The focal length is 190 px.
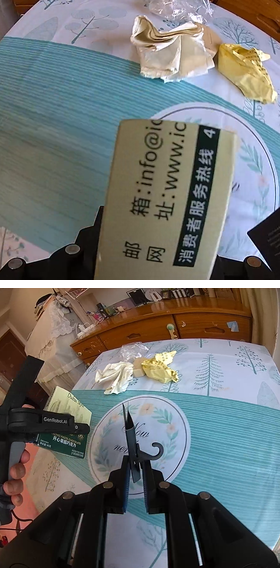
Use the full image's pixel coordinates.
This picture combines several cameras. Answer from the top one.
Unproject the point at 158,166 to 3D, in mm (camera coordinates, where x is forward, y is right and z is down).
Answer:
(57, 6, 8)

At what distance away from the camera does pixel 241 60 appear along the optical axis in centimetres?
22.0

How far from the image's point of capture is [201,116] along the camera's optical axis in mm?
226

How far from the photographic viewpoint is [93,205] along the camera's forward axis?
0.18 metres

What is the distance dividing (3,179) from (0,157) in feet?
0.09

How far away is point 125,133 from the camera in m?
0.06

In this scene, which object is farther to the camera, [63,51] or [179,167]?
[63,51]

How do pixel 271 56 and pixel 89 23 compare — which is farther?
pixel 271 56

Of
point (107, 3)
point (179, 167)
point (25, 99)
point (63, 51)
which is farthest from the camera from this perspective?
point (107, 3)

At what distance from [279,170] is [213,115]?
129 millimetres

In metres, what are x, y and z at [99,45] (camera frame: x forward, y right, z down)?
(0.243, -0.054, -0.133)

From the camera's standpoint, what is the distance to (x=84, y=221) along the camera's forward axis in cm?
17.1

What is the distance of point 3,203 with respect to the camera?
0.533 feet

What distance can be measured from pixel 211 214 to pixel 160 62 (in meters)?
0.20

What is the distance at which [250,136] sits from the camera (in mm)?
230

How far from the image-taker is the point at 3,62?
0.22 metres

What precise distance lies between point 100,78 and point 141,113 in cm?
6.7
